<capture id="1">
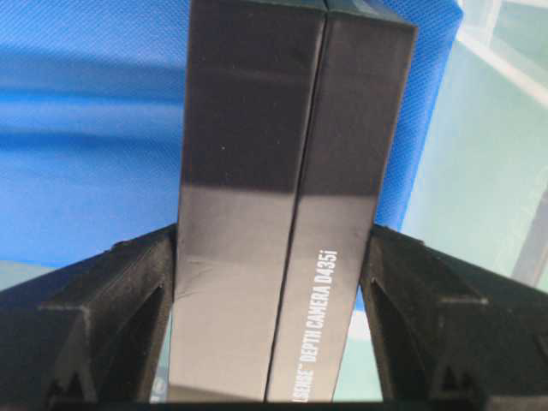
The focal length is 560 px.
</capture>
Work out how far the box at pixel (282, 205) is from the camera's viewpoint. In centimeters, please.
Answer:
about 13.6 cm
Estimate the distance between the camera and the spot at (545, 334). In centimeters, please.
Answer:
about 8.1 cm
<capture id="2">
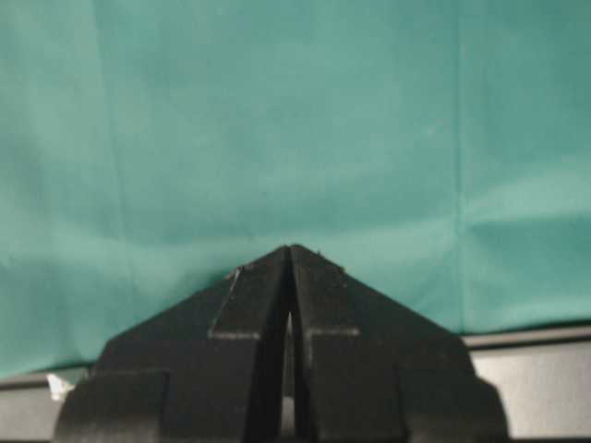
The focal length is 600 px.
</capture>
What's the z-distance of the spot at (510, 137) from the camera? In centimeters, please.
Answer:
about 40.4 cm
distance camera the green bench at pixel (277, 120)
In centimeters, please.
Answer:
about 39.8 cm
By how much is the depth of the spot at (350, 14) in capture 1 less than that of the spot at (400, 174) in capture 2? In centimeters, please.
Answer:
29.4 cm
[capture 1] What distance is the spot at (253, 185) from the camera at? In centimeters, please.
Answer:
about 13.3 cm
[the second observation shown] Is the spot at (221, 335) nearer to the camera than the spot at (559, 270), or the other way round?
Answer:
the spot at (221, 335)
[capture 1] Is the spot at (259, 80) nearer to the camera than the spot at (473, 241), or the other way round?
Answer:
the spot at (259, 80)
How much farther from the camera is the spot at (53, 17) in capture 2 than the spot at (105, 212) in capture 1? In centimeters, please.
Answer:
12.5 cm
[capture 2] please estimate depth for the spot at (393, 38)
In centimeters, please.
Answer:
about 38.5 cm
